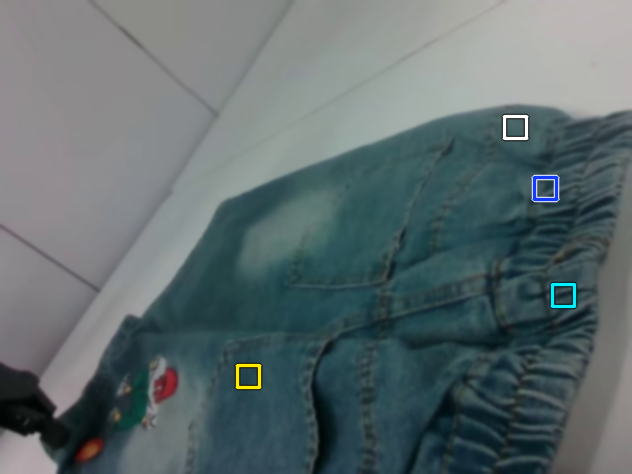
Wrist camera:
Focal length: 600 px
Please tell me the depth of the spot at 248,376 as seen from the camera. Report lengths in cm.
38.3
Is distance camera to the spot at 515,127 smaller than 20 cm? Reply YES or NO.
NO
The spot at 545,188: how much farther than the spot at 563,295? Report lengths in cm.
5.4
